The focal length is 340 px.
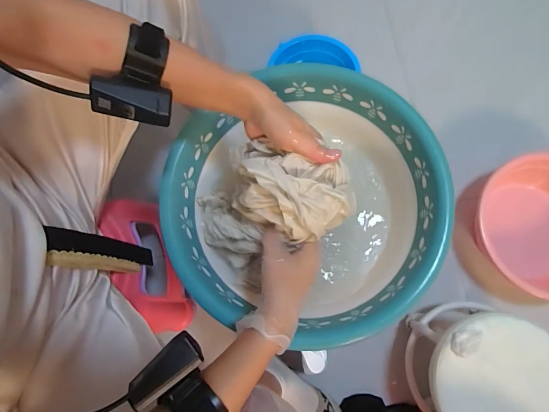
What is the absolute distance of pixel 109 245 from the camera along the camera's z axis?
0.502m

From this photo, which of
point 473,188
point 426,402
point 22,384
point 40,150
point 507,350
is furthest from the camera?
point 473,188

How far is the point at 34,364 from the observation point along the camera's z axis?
38.4cm

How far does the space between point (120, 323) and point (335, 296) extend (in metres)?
0.291

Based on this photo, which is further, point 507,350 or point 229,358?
point 507,350

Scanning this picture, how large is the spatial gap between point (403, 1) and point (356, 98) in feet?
2.416

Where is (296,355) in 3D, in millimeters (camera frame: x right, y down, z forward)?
(52, 352, 790)

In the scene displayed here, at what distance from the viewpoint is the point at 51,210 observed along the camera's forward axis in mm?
448

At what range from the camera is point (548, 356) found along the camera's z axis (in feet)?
1.702

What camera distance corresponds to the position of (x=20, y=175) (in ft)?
1.414

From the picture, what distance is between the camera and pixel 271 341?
0.328 m

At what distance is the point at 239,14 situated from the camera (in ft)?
3.423

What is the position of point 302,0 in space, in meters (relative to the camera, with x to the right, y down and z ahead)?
(0.086, -0.626, 1.021)

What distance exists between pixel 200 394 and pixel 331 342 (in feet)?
0.513

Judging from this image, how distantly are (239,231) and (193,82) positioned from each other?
7.34 inches

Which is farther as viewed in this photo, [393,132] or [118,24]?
[393,132]

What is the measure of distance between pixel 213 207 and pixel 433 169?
12.33 inches

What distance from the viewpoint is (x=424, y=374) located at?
71.8 centimetres

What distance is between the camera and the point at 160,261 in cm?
82.7

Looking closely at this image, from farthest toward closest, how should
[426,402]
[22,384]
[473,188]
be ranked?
[473,188]
[426,402]
[22,384]

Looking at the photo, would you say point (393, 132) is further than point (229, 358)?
Yes

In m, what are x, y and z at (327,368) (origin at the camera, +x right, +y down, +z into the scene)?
(0.122, 0.374, 0.766)

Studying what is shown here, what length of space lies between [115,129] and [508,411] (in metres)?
0.742
